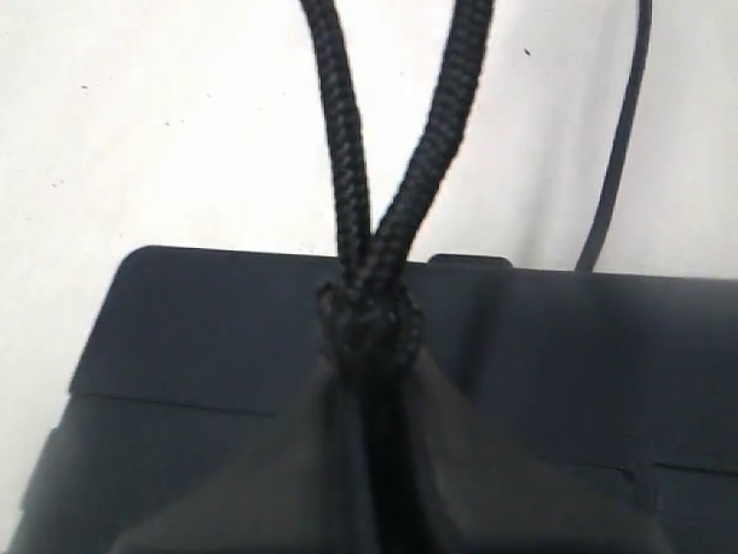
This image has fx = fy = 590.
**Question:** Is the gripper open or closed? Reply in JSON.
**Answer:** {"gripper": "closed"}

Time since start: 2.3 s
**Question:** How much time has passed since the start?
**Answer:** 2.3 s have passed since the start.

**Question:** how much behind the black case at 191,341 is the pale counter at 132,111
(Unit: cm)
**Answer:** 15.2

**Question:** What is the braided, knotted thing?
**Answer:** A black cord

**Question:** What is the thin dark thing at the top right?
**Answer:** It is a thin dark cable or cord.

